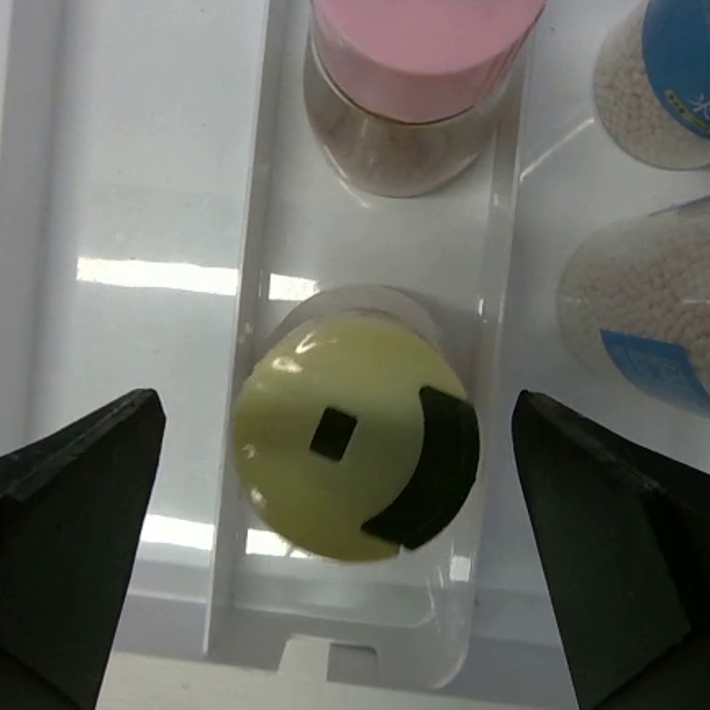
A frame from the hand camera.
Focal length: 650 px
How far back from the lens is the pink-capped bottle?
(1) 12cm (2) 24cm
1
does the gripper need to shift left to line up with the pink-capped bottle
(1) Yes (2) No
2
